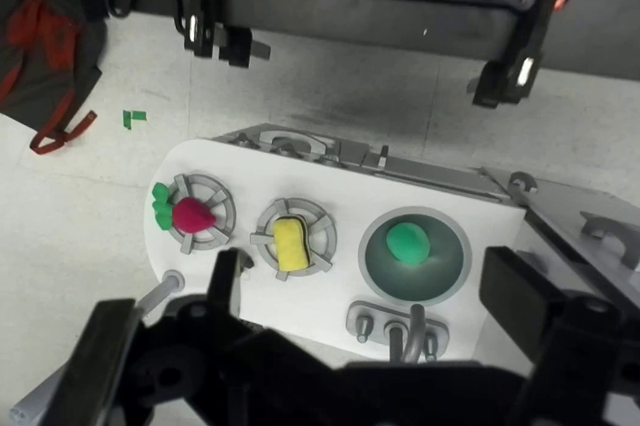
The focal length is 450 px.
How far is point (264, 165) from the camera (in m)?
0.694
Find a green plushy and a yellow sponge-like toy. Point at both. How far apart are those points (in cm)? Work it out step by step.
Green plushy: pixel (407, 243), depth ≈ 67.1 cm
Yellow sponge-like toy: pixel (290, 245), depth ≈ 65.9 cm
Gap in the image plane ≈ 17.7 cm
Depth gap = 67.1 - 65.9 = 1.2 cm
Distance = √(gap in the image plane² + depth gap²) = √(17.7² + 1.2²) = 17.7 cm
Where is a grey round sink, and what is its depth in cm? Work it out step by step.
Position in the image: (441, 271)
Edges: (358, 254), (471, 257)
Span in pixels = √((471 - 358)² + (257 - 254)²) = 113 px
Real span ≈ 16.2 cm
Depth = focal length × real span / span in pixels = 450 × 16.2 / 113 = 64.5 cm
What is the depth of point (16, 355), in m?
1.737
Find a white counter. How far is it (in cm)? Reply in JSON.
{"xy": [343, 201], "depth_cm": 68.1}
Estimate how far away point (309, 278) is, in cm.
73.1
